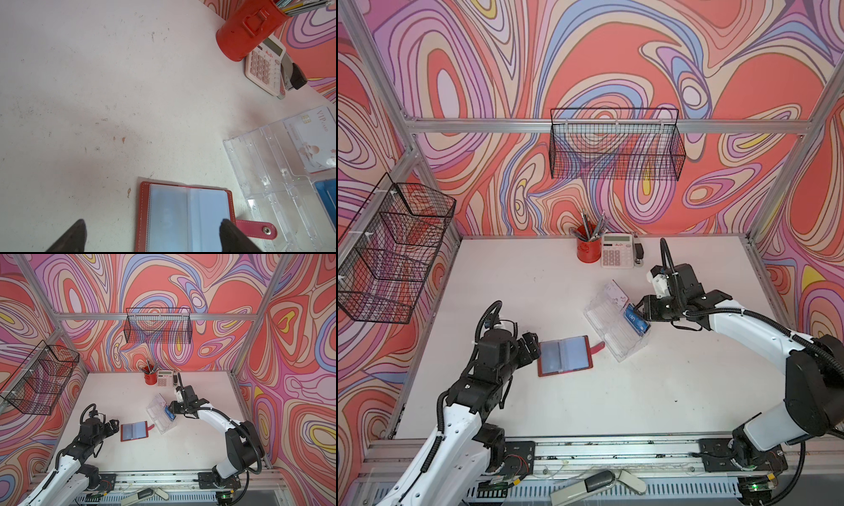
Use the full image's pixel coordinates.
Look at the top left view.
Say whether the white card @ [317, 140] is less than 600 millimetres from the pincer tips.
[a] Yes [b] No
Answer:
[a]
